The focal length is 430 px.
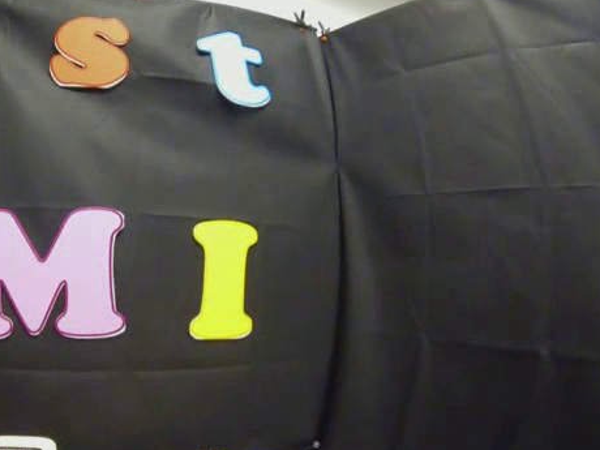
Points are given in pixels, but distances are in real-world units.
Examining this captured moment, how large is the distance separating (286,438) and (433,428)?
423 mm

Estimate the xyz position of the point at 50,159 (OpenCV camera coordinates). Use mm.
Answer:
(-518, -175, 781)

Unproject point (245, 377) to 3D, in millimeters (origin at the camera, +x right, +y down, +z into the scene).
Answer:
(-113, 422, 984)

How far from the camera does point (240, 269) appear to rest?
1.012m

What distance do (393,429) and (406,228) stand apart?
0.559 metres

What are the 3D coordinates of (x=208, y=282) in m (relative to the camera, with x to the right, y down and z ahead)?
(-0.213, 0.151, 0.953)

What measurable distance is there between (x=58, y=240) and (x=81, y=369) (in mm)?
326

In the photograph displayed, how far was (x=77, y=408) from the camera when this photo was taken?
733 millimetres

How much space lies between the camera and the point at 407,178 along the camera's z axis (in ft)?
3.620

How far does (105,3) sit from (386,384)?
1341 millimetres

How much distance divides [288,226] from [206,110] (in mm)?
395

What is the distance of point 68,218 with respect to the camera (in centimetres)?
78.5

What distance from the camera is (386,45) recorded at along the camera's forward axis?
1.176 meters

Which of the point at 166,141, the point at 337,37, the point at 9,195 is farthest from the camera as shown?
the point at 337,37

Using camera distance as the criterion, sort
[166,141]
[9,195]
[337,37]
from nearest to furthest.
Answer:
[9,195] → [166,141] → [337,37]

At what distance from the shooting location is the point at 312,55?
1312 mm

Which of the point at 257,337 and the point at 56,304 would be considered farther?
the point at 257,337

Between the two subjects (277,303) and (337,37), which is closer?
(277,303)

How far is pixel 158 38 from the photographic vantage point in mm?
997

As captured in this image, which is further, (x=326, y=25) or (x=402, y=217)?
(x=326, y=25)

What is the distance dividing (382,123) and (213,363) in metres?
0.859

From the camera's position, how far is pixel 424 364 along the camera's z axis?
0.967 metres

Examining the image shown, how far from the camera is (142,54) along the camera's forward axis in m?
0.964
